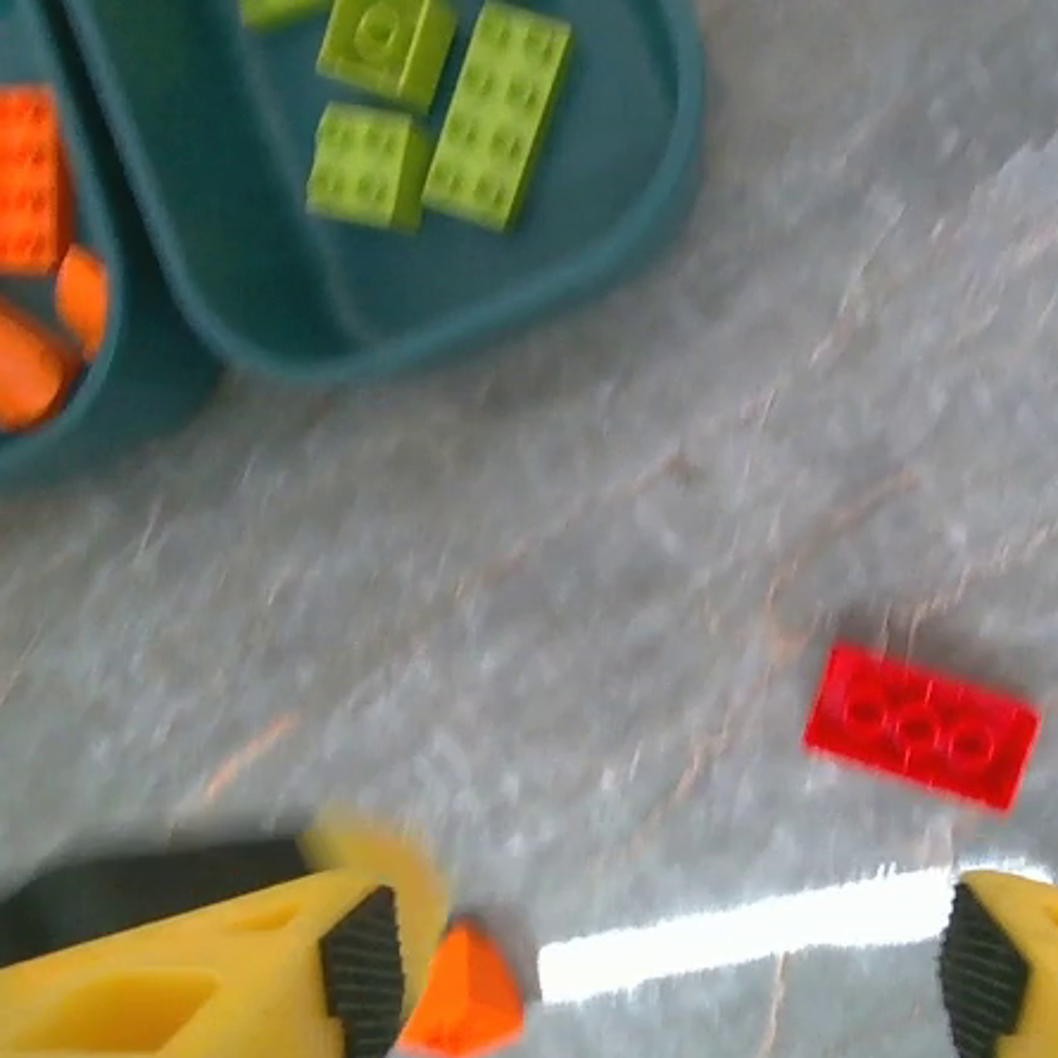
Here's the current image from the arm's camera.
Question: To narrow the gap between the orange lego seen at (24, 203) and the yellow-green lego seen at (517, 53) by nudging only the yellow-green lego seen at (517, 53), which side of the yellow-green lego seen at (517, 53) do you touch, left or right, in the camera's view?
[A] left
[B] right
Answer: B

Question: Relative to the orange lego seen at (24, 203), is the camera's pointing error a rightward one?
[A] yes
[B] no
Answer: A

